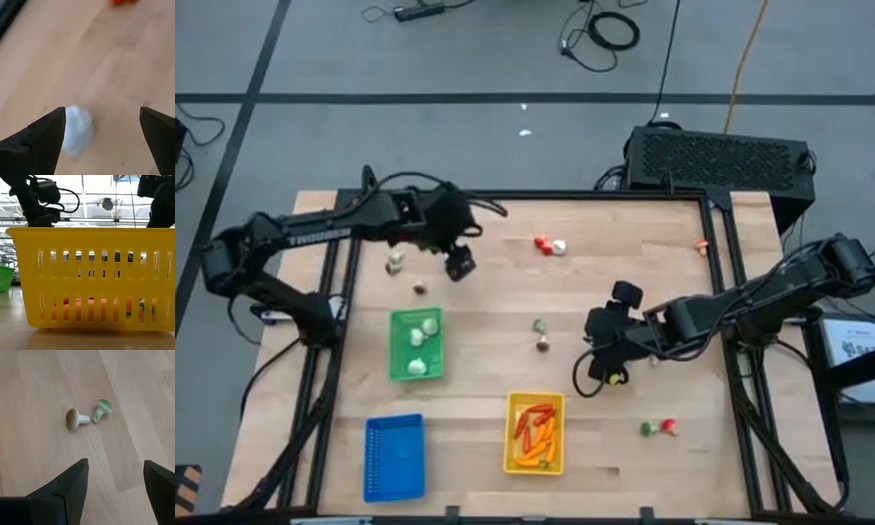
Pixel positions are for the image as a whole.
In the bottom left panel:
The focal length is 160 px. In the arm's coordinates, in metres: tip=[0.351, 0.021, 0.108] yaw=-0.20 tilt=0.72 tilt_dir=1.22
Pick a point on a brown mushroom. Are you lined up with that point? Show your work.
Brown mushroom: pixel (74, 419)
Spot straight below the gripper: (99, 480)
Gap right in the image: about -0.038 m
Gap up in the image: about 0.077 m
Image right, in the arm's axes = (cos(yaw), sin(yaw)) = (cos(-0.20), sin(-0.20)) = (0.980, -0.199)
Image up, in the arm's axes = (-sin(yaw), cos(yaw)) = (0.199, 0.980)
Move = gap right * image right + gap up * image up = -0.038 * (0.980, -0.199) + 0.077 * (0.199, 0.980) = (-0.022, 0.083) m
Goal = tip + move = (0.351, 0.021) + (-0.022, 0.083) = (0.329, 0.104) m
Distance to move = sqrt((-0.022)^2 + 0.083^2) = 0.086 m
Lined up (within 0.02 m)? 0.086 >= 0.02, so no
